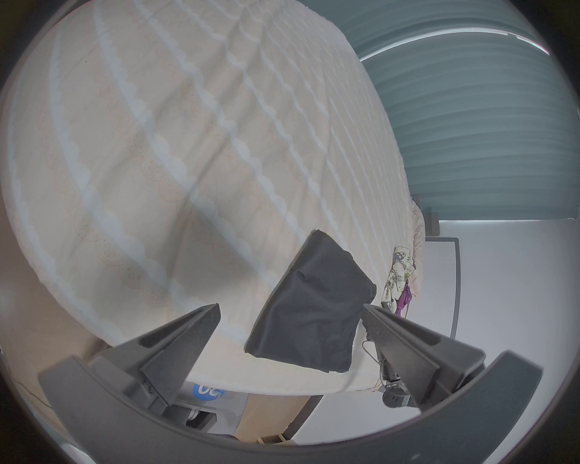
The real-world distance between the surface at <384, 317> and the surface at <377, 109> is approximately 98.6 cm.
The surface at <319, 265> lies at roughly 22.2 cm from the camera.
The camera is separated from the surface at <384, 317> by 6.9 cm.
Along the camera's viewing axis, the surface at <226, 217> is 15.5 cm out.
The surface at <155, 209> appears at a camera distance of 10.9 cm.
